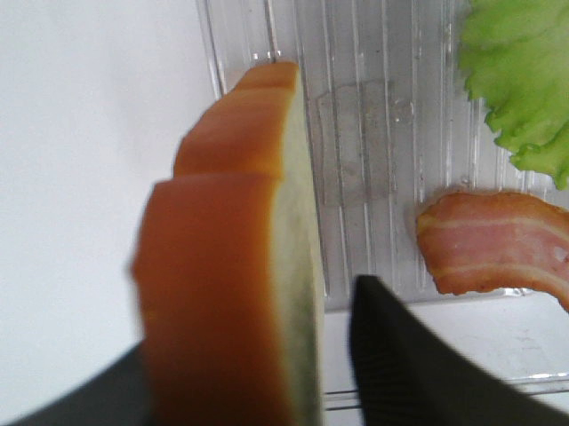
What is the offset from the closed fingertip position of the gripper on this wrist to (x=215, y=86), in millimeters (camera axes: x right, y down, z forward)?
(-27, -75, 56)

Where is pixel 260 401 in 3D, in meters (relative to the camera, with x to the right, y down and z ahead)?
(-0.003, 0.031, 0.065)

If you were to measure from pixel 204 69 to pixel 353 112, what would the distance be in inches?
2.45

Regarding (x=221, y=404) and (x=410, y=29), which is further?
(x=410, y=29)

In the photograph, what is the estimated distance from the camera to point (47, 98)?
0.591ft

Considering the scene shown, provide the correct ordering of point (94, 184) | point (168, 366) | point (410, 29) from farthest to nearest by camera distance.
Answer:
point (94, 184), point (410, 29), point (168, 366)

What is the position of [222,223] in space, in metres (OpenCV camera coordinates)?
(-0.008, 0.004, 0.062)

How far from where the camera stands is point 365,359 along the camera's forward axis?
103 millimetres

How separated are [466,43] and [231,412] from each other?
0.153 metres

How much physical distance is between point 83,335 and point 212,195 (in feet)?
0.634

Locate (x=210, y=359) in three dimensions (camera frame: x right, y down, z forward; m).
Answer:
(-0.010, 0.023, 0.061)

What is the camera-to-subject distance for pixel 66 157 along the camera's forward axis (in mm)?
189

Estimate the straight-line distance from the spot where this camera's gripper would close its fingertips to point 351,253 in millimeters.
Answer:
88

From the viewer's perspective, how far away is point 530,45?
0.153 metres

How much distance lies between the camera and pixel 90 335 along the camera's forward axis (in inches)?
8.68

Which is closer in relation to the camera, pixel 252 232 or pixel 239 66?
pixel 252 232

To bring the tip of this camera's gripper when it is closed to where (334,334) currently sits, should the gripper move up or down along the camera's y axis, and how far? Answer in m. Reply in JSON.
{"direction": "down", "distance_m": 0.038}

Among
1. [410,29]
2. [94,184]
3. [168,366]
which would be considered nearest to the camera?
[168,366]

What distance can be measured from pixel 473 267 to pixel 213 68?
5.55 inches

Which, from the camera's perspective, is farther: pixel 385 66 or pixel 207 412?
pixel 385 66

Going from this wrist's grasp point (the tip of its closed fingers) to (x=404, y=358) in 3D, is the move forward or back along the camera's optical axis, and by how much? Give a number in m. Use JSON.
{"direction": "back", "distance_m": 0.042}

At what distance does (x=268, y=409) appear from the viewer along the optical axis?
0.066 meters

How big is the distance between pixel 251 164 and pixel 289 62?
109 mm

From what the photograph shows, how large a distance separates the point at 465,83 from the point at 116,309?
0.187 m

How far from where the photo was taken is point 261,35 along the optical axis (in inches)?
6.70

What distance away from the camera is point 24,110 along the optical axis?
0.597 ft

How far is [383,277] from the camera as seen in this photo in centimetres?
20.6
